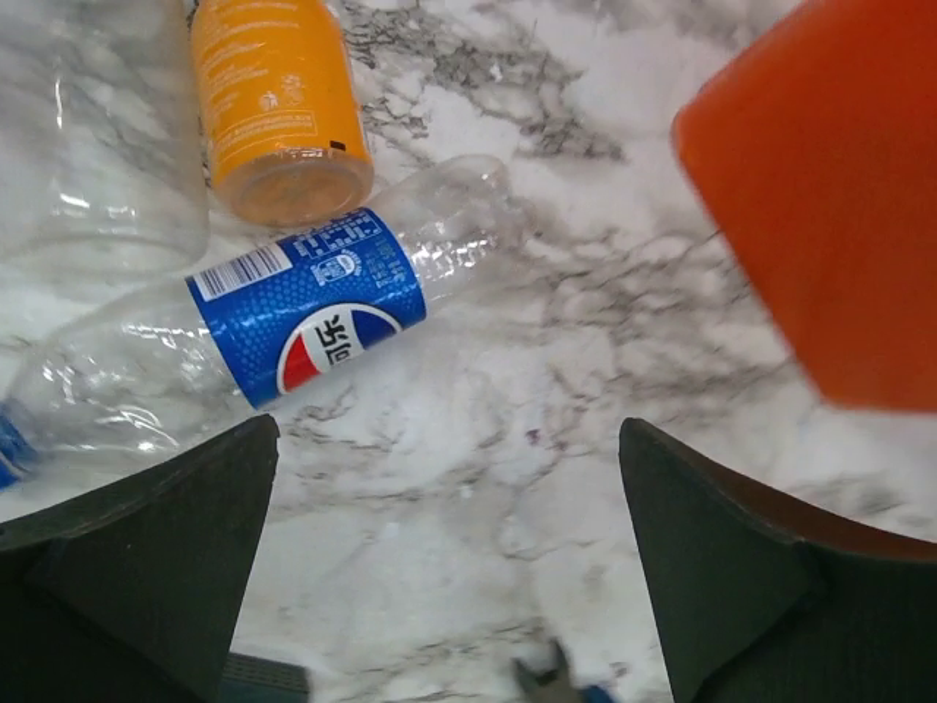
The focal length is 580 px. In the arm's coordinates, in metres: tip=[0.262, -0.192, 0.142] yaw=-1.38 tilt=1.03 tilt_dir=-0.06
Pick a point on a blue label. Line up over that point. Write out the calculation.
Blue label: at (297, 306)
Spot straight below the gripper: (353, 426)
Error right in the image ≈ -0.031 m
Error up in the image ≈ 0.044 m
Image right, in the arm's axes = (cos(yaw), sin(yaw)) = (cos(-1.38), sin(-1.38)) = (0.190, -0.982)
Image up, in the arm's axes = (-sin(yaw), cos(yaw)) = (0.982, 0.190)
Move = error right × image right + error up × image up = -0.031 × (0.190, -0.982) + 0.044 × (0.982, 0.190) = (0.037, 0.039) m
New position = tip + move = (0.262, -0.192) + (0.037, 0.039) = (0.299, -0.153) m
Length of the move = √(0.037² + 0.039²) = 0.054 m
Already lined up (within 0.02 m)? 0.054 ≥ 0.02, so no
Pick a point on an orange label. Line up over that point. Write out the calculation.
Orange label: at (271, 59)
Spot straight below the gripper: (353, 426)
Error right in the image ≈ -0.044 m
Error up in the image ≈ 0.134 m
Image right, in the arm's axes = (cos(yaw), sin(yaw)) = (cos(-1.38), sin(-1.38)) = (0.190, -0.982)
Image up, in the arm's axes = (-sin(yaw), cos(yaw)) = (0.982, 0.190)
Move = error right × image right + error up × image up = -0.044 × (0.190, -0.982) + 0.134 × (0.982, 0.190) = (0.123, 0.069) m
New position = tip + move = (0.262, -0.192) + (0.123, 0.069) = (0.385, -0.123) m
Length of the move = √(0.123² + 0.069²) = 0.141 m
Already lined up (within 0.02 m)? 0.141 ≥ 0.02, so no
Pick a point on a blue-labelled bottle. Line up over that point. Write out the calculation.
Blue-labelled bottle: at (180, 359)
Spot straight below the gripper: (353, 426)
Error right in the image ≈ -0.074 m
Error up in the image ≈ 0.029 m
Image right, in the arm's axes = (cos(yaw), sin(yaw)) = (cos(-1.38), sin(-1.38)) = (0.190, -0.982)
Image up, in the arm's axes = (-sin(yaw), cos(yaw)) = (0.982, 0.190)
Move = error right × image right + error up × image up = -0.074 × (0.190, -0.982) + 0.029 × (0.982, 0.190) = (0.014, 0.078) m
New position = tip + move = (0.262, -0.192) + (0.014, 0.078) = (0.276, -0.114) m
Length of the move = √(0.014² + 0.078²) = 0.079 m
Already lined up (within 0.02 m)? 0.079 ≥ 0.02, so no
